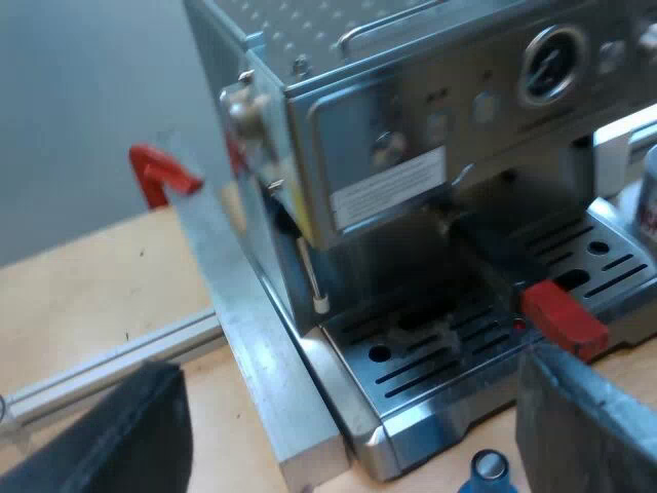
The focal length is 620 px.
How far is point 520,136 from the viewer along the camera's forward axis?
0.37 m

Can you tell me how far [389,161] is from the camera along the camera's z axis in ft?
1.11

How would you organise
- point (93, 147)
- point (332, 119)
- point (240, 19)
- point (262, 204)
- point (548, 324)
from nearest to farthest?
point (332, 119), point (548, 324), point (240, 19), point (262, 204), point (93, 147)

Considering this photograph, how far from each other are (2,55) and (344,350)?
583 millimetres

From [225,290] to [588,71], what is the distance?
14.83 inches

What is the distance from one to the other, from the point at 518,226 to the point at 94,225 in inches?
24.41

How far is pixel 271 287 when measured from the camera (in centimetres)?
59.1

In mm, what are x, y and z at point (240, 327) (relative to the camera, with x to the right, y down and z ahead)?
(-87, 59, 565)

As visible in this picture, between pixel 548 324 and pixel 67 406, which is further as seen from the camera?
pixel 67 406

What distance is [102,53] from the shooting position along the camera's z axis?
31.52 inches

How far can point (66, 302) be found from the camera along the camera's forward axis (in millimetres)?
709

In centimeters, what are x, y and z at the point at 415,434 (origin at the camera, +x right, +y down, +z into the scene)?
(5.8, 12.9, 46.5)

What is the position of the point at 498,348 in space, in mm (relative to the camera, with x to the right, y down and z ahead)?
(128, 69, 495)

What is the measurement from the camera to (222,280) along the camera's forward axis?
2.017 feet

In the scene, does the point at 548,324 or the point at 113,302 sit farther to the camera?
the point at 113,302

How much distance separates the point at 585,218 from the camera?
588 millimetres

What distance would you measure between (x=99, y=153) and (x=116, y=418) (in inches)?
33.28

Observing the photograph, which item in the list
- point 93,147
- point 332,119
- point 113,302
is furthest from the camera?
point 93,147

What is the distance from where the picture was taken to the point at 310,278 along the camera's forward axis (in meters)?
0.50

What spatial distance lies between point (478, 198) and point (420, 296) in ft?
0.33

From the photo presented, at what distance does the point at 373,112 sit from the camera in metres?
0.32

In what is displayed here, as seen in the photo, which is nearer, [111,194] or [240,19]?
[240,19]

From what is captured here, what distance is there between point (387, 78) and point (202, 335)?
0.37 m
